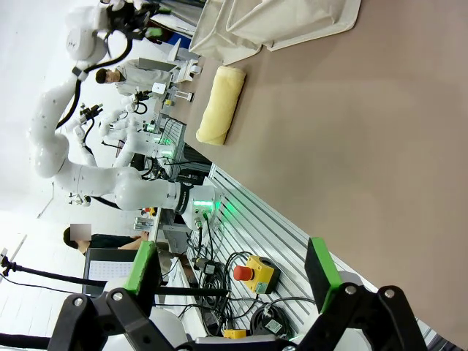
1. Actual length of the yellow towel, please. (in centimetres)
20.4 cm
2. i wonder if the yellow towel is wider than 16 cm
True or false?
False
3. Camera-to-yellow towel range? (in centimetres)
64.6 cm
